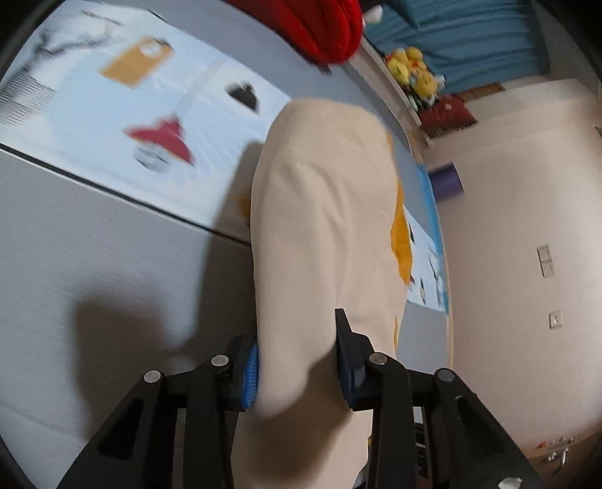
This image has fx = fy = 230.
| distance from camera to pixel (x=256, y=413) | 80 mm. |
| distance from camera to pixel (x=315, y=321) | 99 mm. |
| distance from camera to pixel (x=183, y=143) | 174 mm. |
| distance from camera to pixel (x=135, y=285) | 130 mm. |
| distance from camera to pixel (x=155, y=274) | 142 mm. |
